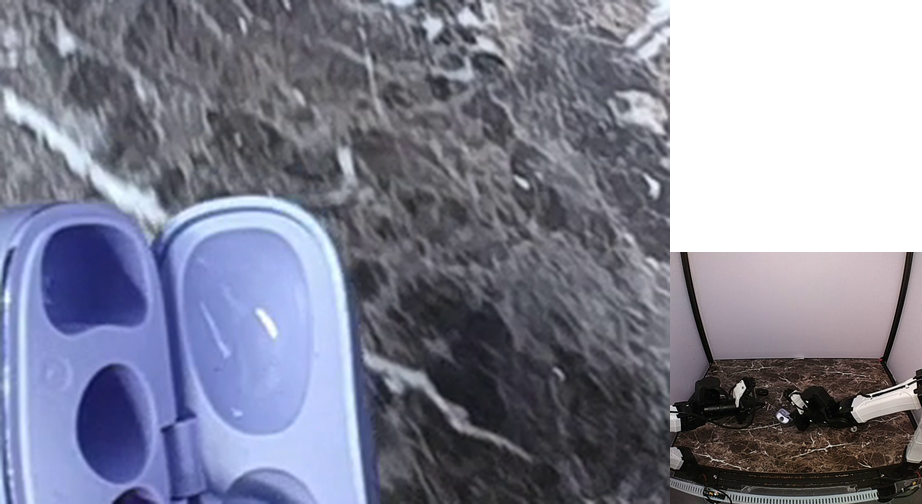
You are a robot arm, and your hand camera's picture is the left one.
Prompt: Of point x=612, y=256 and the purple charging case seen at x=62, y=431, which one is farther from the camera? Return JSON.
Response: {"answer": "point x=612, y=256"}

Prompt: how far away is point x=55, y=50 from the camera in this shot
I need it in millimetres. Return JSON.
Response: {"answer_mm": 237}

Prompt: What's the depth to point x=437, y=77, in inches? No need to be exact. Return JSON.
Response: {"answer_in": 9}

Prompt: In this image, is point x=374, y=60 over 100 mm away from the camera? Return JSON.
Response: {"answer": true}

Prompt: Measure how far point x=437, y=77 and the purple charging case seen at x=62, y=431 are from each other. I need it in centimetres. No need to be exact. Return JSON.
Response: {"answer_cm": 17}

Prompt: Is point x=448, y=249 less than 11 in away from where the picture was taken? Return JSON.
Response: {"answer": true}

